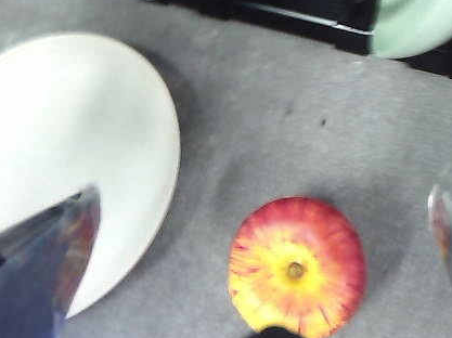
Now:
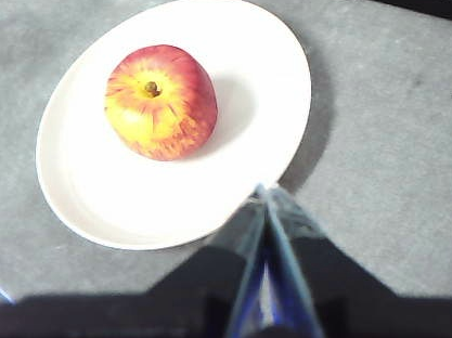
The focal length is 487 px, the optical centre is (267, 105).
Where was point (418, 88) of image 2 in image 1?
[289, 117]
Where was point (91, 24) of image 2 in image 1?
out of view
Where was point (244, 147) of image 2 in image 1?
[120, 201]
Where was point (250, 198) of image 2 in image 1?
on the gripper
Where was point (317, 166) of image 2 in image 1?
[195, 213]
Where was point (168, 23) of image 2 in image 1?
[26, 66]
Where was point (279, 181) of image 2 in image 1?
[159, 233]
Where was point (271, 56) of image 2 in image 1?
[139, 98]
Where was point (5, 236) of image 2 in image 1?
out of view
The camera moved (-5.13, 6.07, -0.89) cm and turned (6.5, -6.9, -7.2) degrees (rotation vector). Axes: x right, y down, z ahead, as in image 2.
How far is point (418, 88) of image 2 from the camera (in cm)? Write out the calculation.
In image 1: (289, 117)
Lens distortion: small
Without the rotation = (289, 117) rotated by (-6.5, 6.9, 7.2) degrees = (344, 180)
Disparity in y = 180 − 88 = 92 px
Pixels from centre = 180 − 105 = 75 px
Depth = (focal length × move down − pixels from centre × move ahead) / disparity = (487 × 6.07 − 75 × (-0.89)) / 92 = (2956.09 − (-66.75)) / 92 = 3022.84 / 92 = 32.9 cm
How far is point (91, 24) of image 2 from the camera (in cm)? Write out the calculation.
In image 1: out of view, so can't triangulate
Depth by eye ≈ 44.4 cm
